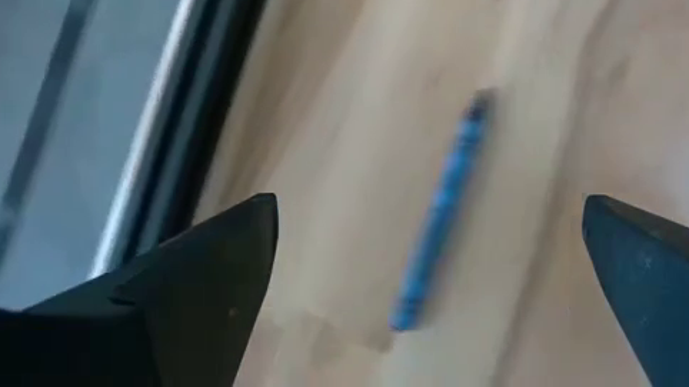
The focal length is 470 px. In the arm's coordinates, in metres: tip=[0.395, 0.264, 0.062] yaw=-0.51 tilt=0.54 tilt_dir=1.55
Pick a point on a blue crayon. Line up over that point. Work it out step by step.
Blue crayon: at (475, 123)
Spot straight below the gripper: (465, 206)
Gap right in the picture ≈ 0.004 m
Gap up in the picture ≈ 0.029 m
Picture right, in the arm's axes = (cos(yaw), sin(yaw)) = (cos(-0.51), sin(-0.51)) = (0.873, -0.488)
Picture up, in the arm's axes = (-sin(yaw), cos(yaw)) = (0.488, 0.873)
Move = gap right · picture right + gap up · picture up = 0.004 · (0.873, -0.488) + 0.029 · (0.488, 0.873) = (0.018, 0.023) m
Goal = tip + move = (0.395, 0.264) + (0.018, 0.023) = (0.413, 0.287) m
Length of the move = √(0.018² + 0.023²) = 0.029 m
Already lined up (within 0.02 m)? 0.029 ≥ 0.02, so no
